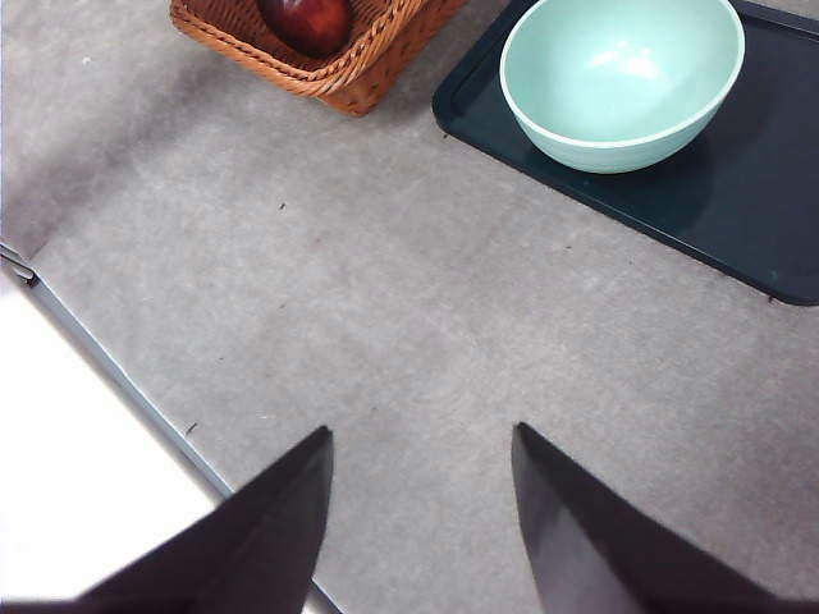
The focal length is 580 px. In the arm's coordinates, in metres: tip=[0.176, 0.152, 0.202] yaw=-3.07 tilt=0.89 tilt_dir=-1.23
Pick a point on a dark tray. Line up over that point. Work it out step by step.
Dark tray: pixel (732, 201)
Going straight down, the gripper lands at: (538, 534)
Offset right in the image ≈ 0.119 m
Offset up in the image ≈ 0.163 m
Image right, in the arm's axes = (cos(yaw), sin(yaw)) = (cos(-3.07), sin(-3.07)) = (-0.997, -0.072)
Image up, in the arm's axes = (-sin(yaw), cos(yaw)) = (0.072, -0.997)
Move = offset right · image right + offset up · image up = 0.119 · (-0.997, -0.072) + 0.163 · (0.072, -0.997) = (-0.107, -0.171) m
Target = tip + move = (0.176, 0.152) + (-0.107, -0.171) = (0.069, -0.019) m
Distance to move = √((-0.107)² + (-0.171)²) = 0.202 m
Lined up already (within 0.02 m)? 0.202 ≥ 0.02, so no
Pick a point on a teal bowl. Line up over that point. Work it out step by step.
Teal bowl: pixel (612, 83)
Going straight down, the gripper lands at: (538, 534)
Offset right in the image ≈ 0.070 m
Offset up in the image ≈ 0.256 m
Image right, in the arm's axes = (cos(yaw), sin(yaw)) = (cos(-3.07), sin(-3.07)) = (-0.997, -0.072)
Image up, in the arm's axes = (-sin(yaw), cos(yaw)) = (0.072, -0.997)
Move = offset right · image right + offset up · image up = 0.070 · (-0.997, -0.072) + 0.256 · (0.072, -0.997) = (-0.051, -0.260) m
Target = tip + move = (0.176, 0.152) + (-0.051, -0.260) = (0.125, -0.108) m
Distance to move = √((-0.051)² + (-0.260)²) = 0.265 m
Lined up already (within 0.02 m)? 0.265 ≥ 0.02, so no
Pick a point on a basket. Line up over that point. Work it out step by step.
Basket: pixel (351, 79)
Going straight down, the gripper lands at: (538, 534)
Offset right in the image ≈ -0.080 m
Offset up in the image ≈ 0.252 m
Image right, in the arm's axes = (cos(yaw), sin(yaw)) = (cos(-3.07), sin(-3.07)) = (-0.997, -0.072)
Image up, in the arm's axes = (-sin(yaw), cos(yaw)) = (0.072, -0.997)
Move = offset right · image right + offset up · image up = -0.080 · (-0.997, -0.072) + 0.252 · (0.072, -0.997) = (0.098, -0.245) m
Target = tip + move = (0.176, 0.152) + (0.098, -0.245) = (0.274, -0.093) m
Distance to move = √(0.098² + (-0.245)²) = 0.264 m
Lined up already (within 0.02 m)? 0.264 ≥ 0.02, so no
